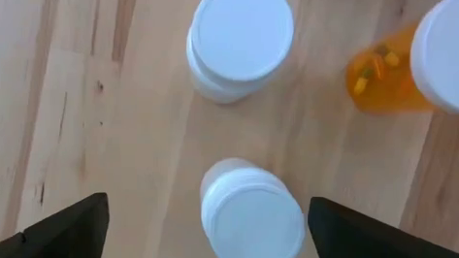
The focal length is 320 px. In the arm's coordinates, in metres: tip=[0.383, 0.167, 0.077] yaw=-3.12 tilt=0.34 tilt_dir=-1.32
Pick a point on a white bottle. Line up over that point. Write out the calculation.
White bottle: at (240, 33)
Spot straight below the gripper: (214, 209)
Error right in the image ~ 0.008 m
Error up in the image ~ 0.063 m
Image right, in the arm's axes = (cos(yaw), sin(yaw)) = (cos(-3.12), sin(-3.12)) = (-1.000, -0.022)
Image up, in the arm's axes = (-sin(yaw), cos(yaw)) = (0.022, -1.000)
Move = error right * image right + error up * image up = 0.008 * (-1.000, -0.022) + 0.063 * (0.022, -1.000) = (-0.007, -0.063) m
Goal = tip + move = (0.383, 0.167) + (-0.007, -0.063) = (0.376, 0.104) m
Distance to move = sqrt((-0.007)**2 + (-0.063)**2) = 0.063 m
Lined up to begin with (within 0.02 m)? 0.063 >= 0.02, so no
